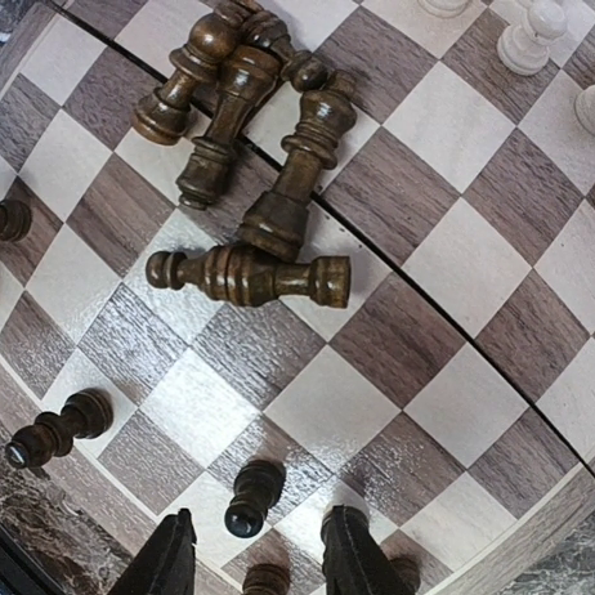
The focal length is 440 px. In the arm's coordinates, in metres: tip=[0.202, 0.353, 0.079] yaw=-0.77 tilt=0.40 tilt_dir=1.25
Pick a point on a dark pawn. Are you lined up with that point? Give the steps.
Dark pawn: at (85, 417)
Spot straight below the gripper: (283, 462)
Error right in the picture ≈ -0.063 m
Error up in the picture ≈ 0.014 m
Picture right, in the arm's axes = (cos(yaw), sin(yaw)) = (cos(-0.77), sin(-0.77)) = (0.718, -0.696)
Picture up, in the arm's axes = (-sin(yaw), cos(yaw)) = (0.696, 0.718)
Move = error right × picture right + error up × picture up = -0.063 × (0.718, -0.696) + 0.014 × (0.696, 0.718) = (-0.035, 0.054) m
Target = tip + move = (0.202, 0.353) + (-0.035, 0.054) = (0.167, 0.407) m
Length of the move = √((-0.035)² + 0.054²) = 0.064 m
Lined up (within 0.02 m)? 0.064 ≥ 0.02, so no
